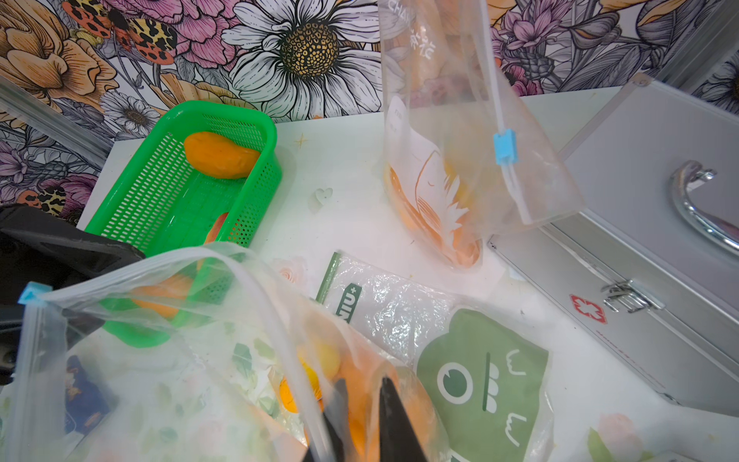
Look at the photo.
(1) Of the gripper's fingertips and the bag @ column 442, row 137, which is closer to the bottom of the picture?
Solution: The gripper's fingertips are closer to the bottom edge than the bag @ column 442, row 137.
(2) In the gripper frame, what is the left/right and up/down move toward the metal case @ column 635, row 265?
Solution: It's 0.223 metres to the right and 0.023 metres down in the gripper's frame.
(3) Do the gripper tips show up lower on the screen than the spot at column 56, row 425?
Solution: No.
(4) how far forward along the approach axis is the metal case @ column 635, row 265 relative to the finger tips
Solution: 0.121 metres from the fingertips.
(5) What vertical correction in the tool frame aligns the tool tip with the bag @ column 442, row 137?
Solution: Just 0.063 metres up.
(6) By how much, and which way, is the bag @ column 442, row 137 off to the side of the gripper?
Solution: My estimate is 0.069 metres to the right.
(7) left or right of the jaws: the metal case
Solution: Right, I think.
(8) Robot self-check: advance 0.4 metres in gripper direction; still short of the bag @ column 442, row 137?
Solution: no
